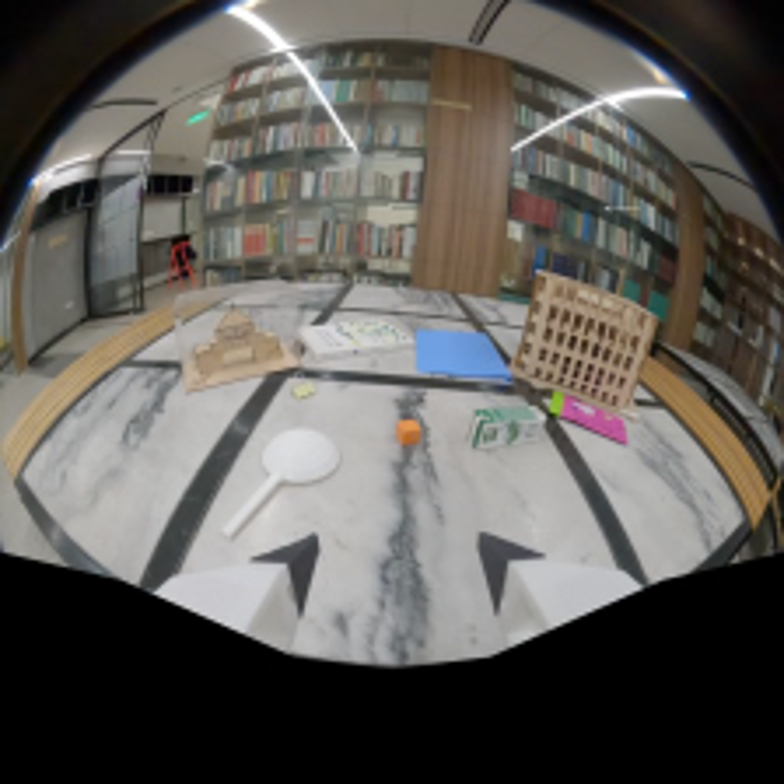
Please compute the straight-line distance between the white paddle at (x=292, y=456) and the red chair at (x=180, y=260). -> roughly 535.1 cm
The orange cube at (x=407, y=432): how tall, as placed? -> roughly 2.8 cm
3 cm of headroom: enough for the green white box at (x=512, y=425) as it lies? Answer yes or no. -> no
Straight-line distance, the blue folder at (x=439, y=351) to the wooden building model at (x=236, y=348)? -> roughly 51.0 cm
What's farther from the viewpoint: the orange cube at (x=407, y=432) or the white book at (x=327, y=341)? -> the white book
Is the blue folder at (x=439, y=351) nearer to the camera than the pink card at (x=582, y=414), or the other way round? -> the pink card
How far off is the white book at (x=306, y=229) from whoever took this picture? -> roughly 209.9 cm
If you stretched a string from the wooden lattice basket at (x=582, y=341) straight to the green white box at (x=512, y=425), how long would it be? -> roughly 36.0 cm
